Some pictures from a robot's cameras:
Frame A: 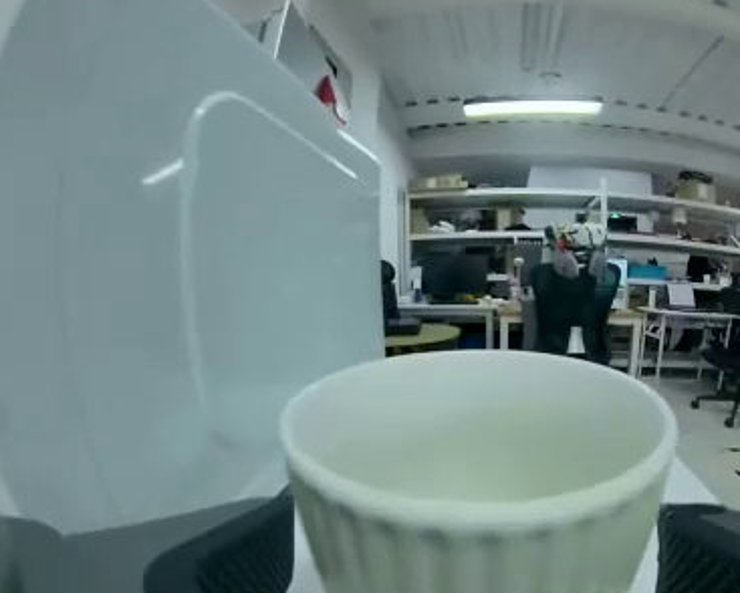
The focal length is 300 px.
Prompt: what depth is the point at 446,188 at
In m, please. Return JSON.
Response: {"answer_m": 2.93}

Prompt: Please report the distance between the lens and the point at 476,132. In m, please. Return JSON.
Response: {"answer_m": 3.29}

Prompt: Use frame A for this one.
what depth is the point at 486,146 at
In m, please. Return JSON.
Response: {"answer_m": 3.27}

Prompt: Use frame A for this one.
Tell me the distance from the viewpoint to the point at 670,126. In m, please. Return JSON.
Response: {"answer_m": 2.09}

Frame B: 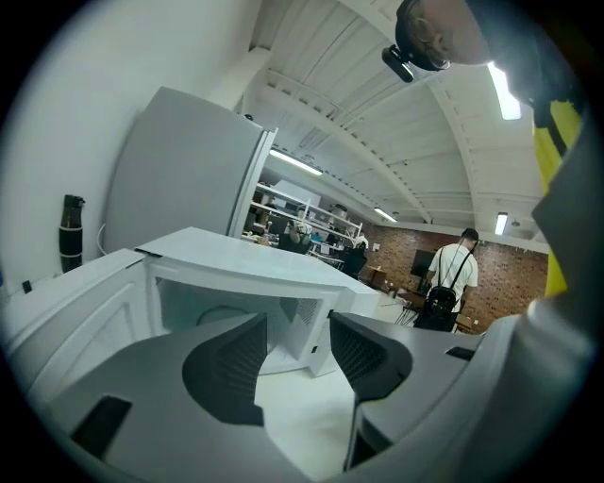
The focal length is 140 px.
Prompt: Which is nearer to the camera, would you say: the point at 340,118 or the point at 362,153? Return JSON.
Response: {"answer": "point at 340,118"}

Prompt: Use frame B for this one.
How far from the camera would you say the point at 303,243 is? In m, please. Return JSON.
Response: {"answer_m": 2.00}

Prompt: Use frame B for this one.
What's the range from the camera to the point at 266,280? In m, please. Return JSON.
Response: {"answer_m": 0.19}

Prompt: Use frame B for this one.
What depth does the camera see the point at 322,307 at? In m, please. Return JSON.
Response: {"answer_m": 0.26}

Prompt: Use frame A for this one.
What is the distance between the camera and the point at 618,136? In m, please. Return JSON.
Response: {"answer_m": 2.58}

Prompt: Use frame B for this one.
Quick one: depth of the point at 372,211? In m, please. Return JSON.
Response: {"answer_m": 4.68}

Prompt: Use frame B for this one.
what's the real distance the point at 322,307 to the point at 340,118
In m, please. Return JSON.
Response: {"answer_m": 2.47}

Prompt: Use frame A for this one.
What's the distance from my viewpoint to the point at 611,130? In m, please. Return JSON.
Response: {"answer_m": 2.61}

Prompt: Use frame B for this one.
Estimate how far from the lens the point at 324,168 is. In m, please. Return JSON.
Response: {"answer_m": 3.45}

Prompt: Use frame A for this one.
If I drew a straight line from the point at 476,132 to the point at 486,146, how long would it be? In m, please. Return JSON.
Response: {"answer_m": 0.21}

